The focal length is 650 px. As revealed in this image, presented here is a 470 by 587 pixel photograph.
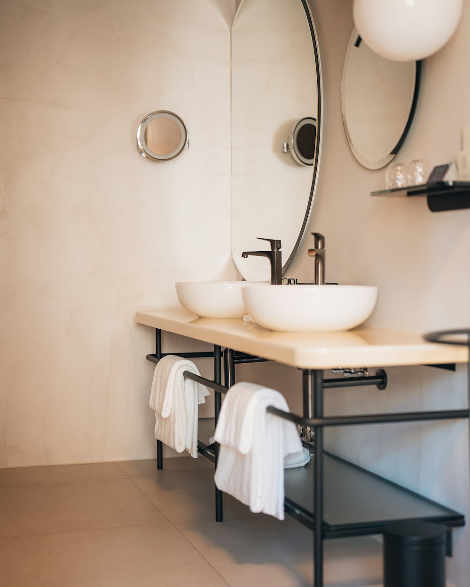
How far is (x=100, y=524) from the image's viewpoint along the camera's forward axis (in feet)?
7.66

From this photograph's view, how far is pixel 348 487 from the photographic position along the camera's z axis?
1954 mm

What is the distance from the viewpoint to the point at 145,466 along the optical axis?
3.11 meters

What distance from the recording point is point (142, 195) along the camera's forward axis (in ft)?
10.5

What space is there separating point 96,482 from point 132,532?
639 mm

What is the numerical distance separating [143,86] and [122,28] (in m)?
0.29

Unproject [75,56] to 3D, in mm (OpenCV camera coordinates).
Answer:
(-751, -1121, 3078)

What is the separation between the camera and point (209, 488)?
2746 mm

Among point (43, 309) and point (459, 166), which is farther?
point (43, 309)

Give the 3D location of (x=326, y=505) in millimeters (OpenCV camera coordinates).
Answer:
(248, 575, 1763)

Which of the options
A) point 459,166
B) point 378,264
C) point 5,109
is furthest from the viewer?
point 5,109

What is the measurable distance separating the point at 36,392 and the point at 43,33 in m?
1.68

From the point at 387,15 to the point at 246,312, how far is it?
0.94m

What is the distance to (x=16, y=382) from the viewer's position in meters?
3.04

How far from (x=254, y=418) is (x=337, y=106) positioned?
1.26m

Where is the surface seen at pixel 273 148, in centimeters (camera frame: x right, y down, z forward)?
(17, -64, 287)

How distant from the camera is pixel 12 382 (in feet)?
9.97

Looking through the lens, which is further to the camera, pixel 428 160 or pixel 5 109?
pixel 5 109

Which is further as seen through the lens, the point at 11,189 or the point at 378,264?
the point at 11,189

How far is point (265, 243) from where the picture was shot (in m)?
3.05

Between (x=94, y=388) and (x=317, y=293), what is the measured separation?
70.0 inches

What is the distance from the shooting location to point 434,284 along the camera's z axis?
1.81 m

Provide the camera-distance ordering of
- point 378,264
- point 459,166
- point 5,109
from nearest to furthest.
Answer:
point 459,166
point 378,264
point 5,109
